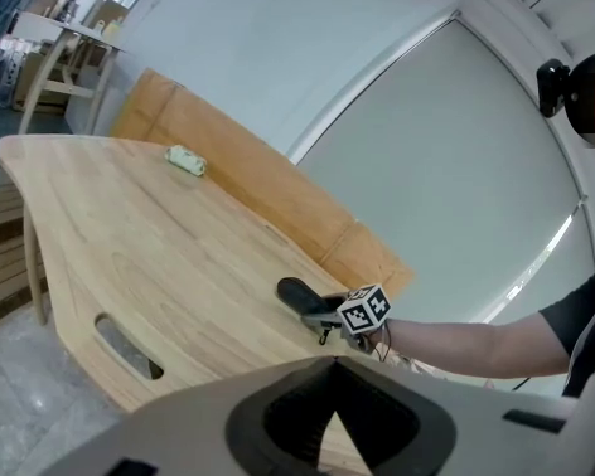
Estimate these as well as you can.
Operator: Checking: how far is point 450,218 from my camera right now? I need it in inches.
Robot: It's roughly 35.7 in from the lens.
Operator: Tell me the distance from the viewpoint to point 361,324. I need it in inches.
Robot: Roughly 13.5 in from the viewpoint.
Operator: Give the depth of point 280,320 relative to the camera. I need it in inches.
Robot: 16.3 in.
